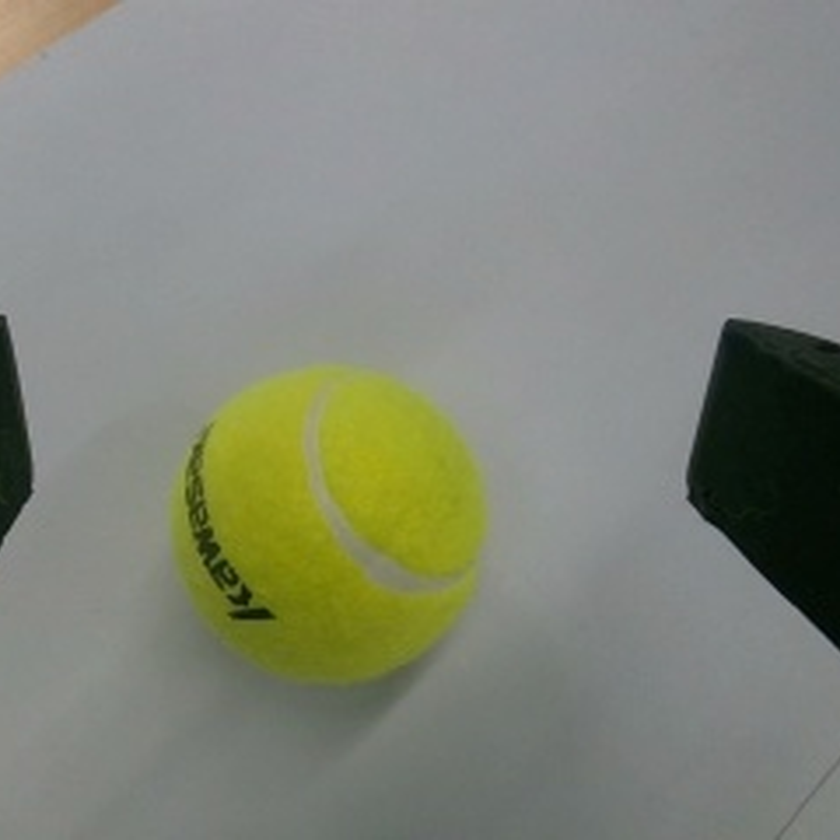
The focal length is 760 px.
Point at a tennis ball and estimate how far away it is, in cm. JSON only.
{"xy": [330, 509], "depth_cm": 13.4}
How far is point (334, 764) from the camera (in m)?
0.178
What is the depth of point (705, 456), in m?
0.094
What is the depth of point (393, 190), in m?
0.229
